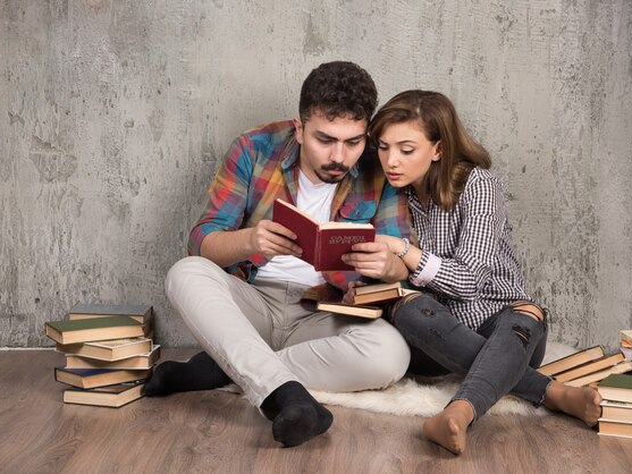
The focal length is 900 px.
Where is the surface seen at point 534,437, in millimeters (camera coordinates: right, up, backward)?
(607, -555, -2496)

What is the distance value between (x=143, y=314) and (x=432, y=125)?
3.86 ft

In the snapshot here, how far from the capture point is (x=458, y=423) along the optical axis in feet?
7.61

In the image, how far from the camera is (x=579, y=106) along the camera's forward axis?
337 centimetres

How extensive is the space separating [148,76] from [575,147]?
1.62m

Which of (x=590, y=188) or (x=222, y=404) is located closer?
(x=222, y=404)

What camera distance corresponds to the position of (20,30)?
129 inches

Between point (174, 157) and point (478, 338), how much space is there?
137 cm

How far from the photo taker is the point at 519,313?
2760 mm

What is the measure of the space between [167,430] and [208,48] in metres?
1.48

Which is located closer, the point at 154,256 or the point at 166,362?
the point at 166,362

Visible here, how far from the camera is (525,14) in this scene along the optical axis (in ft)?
10.9

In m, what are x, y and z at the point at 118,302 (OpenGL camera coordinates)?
(-0.75, -0.25, -3.42)

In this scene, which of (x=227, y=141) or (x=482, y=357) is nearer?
(x=482, y=357)

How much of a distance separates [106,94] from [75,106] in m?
0.12

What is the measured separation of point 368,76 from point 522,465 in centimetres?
122

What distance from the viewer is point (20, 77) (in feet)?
10.8

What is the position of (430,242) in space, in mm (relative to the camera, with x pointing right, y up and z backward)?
(376, -17, -2950)

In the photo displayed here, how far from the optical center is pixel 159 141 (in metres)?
3.35

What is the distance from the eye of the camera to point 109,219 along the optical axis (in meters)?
3.38

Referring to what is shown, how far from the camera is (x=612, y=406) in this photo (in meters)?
2.50
